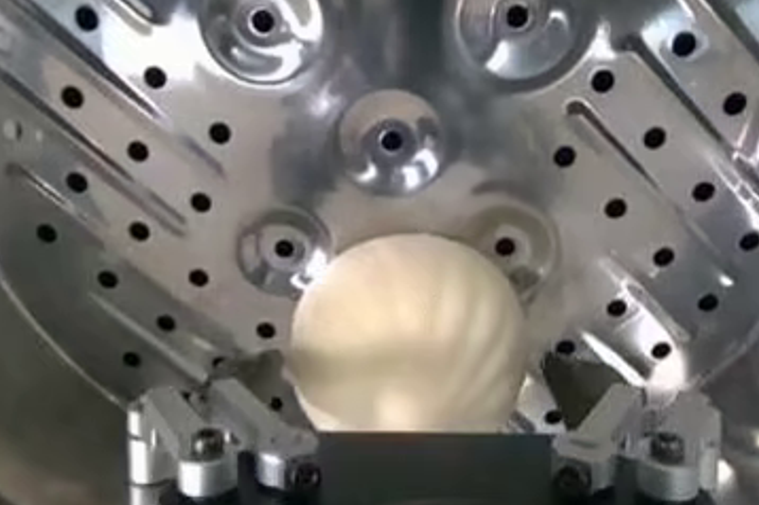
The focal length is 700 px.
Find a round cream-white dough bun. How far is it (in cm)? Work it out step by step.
Location: (406, 334)
Endpoints: (291, 333), (524, 333)
Size in the image = 524 - 291 = 233 px
True size: about 8.1 cm
Distance from the camera = focal length * true size / size in the image = 700 * 8.1 / 233 = 24.3 cm
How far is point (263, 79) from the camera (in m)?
0.207
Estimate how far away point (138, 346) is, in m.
0.249
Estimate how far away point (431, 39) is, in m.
0.200
